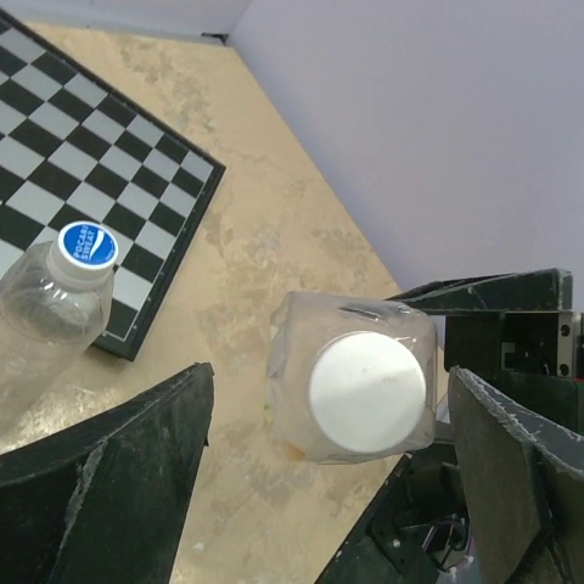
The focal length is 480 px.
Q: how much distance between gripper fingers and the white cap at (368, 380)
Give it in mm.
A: 13 mm
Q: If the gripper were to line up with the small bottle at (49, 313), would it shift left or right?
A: left
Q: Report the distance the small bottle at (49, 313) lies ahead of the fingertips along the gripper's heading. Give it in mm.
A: 88 mm
